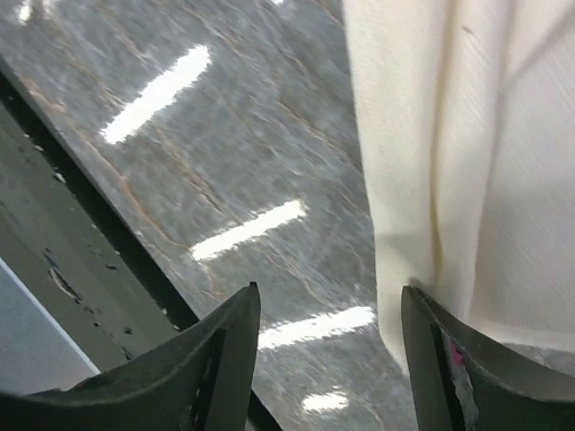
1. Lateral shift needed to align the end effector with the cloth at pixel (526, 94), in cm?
5.3 cm to the right
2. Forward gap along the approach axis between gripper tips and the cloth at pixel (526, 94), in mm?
24 mm
